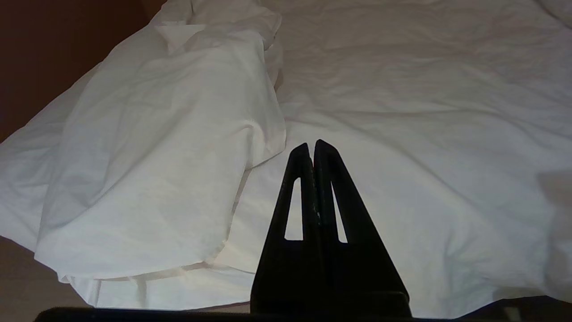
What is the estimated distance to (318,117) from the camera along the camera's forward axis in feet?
1.413

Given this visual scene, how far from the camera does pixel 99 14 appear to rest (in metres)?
1.504

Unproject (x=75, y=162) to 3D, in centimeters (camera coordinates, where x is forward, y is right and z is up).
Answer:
(39.5, -29.6, 0.2)

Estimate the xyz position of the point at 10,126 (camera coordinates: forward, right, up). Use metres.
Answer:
(1.057, -1.034, 0.136)

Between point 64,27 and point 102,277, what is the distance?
1420 millimetres

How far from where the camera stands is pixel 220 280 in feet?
1.428

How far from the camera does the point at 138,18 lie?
181.6cm

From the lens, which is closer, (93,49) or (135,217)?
(135,217)

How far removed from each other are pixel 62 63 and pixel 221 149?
137.9 centimetres

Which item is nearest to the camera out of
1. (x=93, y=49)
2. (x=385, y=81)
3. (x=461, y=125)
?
(x=461, y=125)

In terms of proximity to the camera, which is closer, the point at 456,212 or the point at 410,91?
the point at 456,212

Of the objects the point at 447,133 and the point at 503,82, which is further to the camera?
the point at 503,82

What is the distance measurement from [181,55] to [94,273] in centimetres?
29.7

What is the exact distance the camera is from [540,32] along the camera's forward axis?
57.6 centimetres

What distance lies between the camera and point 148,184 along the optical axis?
0.338 meters

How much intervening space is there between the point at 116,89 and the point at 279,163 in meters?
0.293

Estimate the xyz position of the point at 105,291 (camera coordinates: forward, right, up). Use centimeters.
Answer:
(40.6, -26.3, -18.2)

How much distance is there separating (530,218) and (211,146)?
1.319ft

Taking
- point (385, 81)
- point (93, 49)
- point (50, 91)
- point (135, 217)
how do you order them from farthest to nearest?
1. point (93, 49)
2. point (50, 91)
3. point (385, 81)
4. point (135, 217)

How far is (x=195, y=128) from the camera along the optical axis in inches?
13.03

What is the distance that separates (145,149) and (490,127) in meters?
0.456

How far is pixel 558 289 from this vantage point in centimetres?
39.5

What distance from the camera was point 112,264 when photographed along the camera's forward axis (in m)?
0.356
